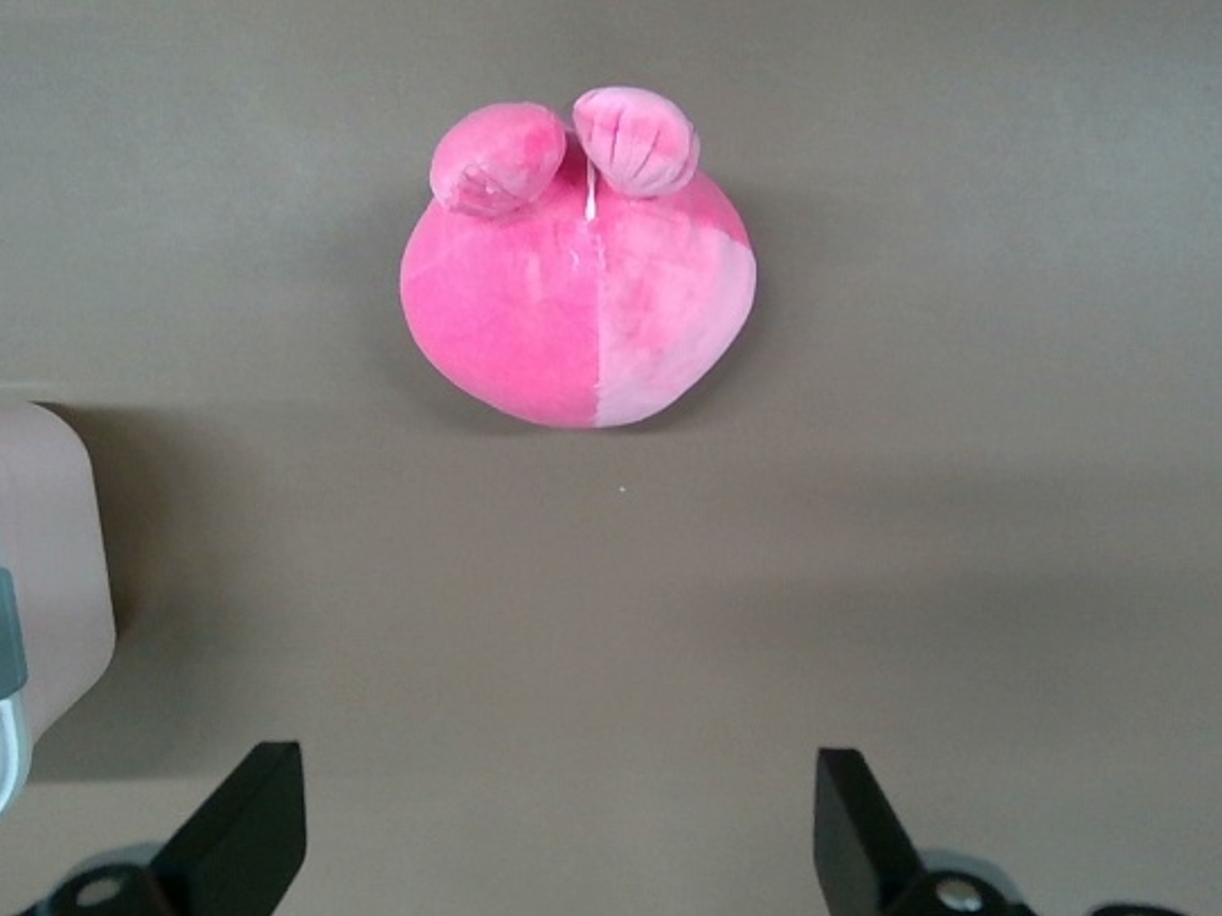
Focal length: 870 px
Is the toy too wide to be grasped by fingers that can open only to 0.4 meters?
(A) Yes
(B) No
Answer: (B)
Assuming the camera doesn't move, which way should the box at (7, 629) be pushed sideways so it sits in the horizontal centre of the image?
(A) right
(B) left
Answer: (A)
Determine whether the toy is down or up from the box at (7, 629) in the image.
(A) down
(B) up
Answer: (B)
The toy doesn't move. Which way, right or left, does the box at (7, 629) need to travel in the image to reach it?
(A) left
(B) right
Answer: (B)
